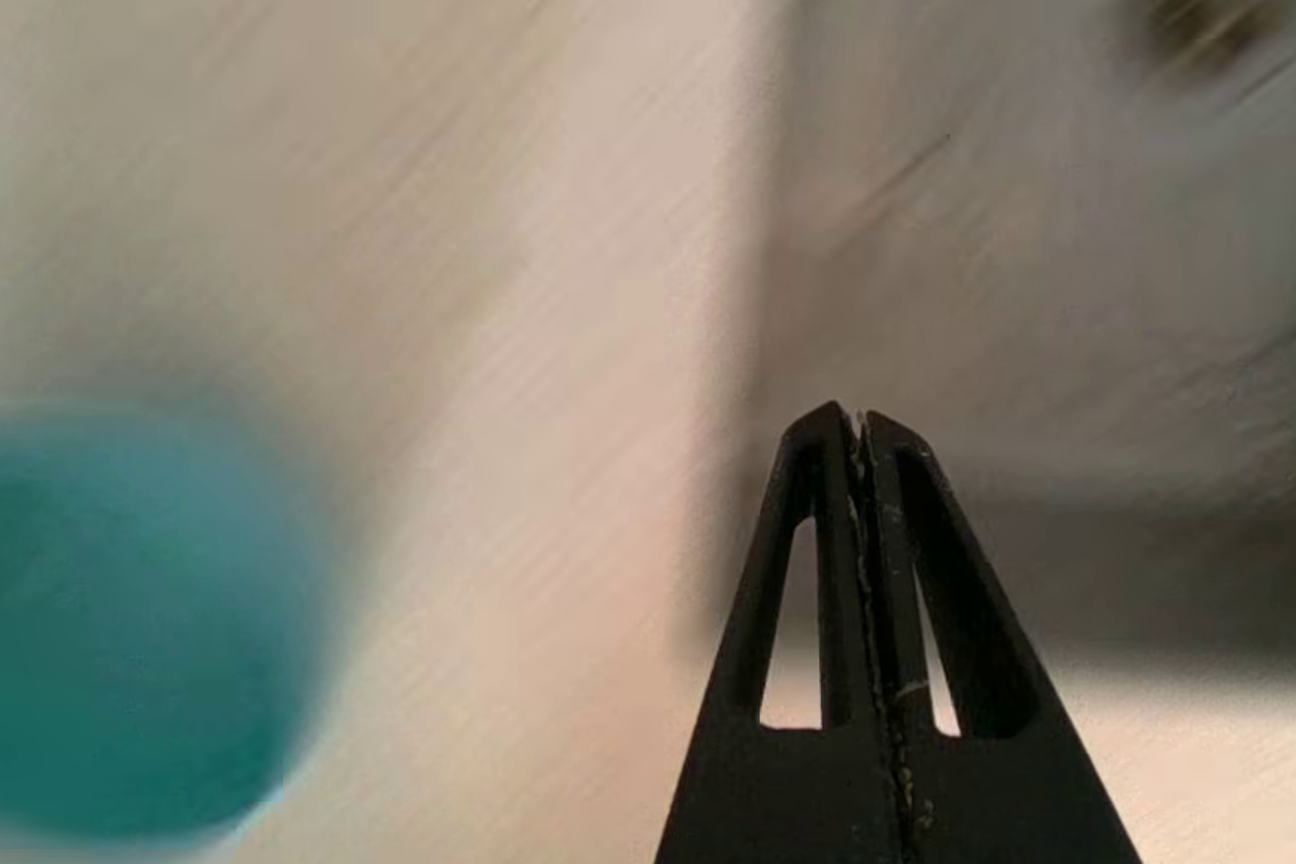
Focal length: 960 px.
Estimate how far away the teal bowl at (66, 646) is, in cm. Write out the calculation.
Real size ~ 12.1 cm
Edges: (66, 417), (66, 837)
Apparent size = 837 - 417 = 420 px
Distance = focal length * real size / apparent size = 960 * 12.1 / 420 = 27.7 cm
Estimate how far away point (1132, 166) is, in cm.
33.4
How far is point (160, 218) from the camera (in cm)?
26.0
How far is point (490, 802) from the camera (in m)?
0.309
